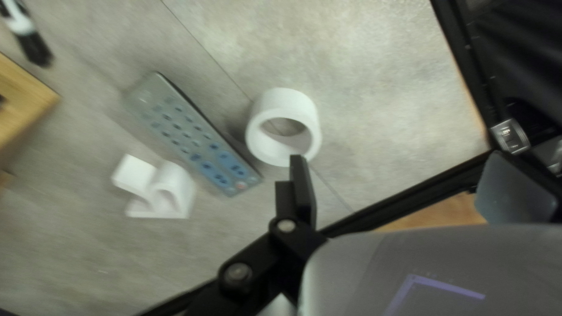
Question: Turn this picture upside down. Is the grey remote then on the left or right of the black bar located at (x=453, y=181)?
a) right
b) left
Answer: a)

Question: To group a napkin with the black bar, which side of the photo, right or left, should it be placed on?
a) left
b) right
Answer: b)

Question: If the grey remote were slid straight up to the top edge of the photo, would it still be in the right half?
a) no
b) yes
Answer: a)

